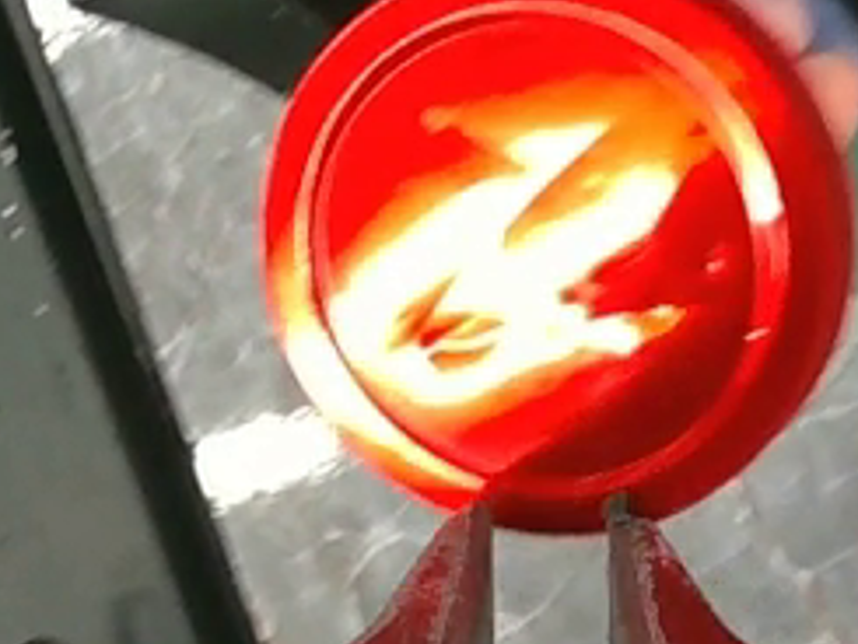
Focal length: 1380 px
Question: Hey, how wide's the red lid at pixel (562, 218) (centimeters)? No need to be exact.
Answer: Around 6 cm

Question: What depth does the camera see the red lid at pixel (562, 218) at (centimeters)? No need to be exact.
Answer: Around 14 cm

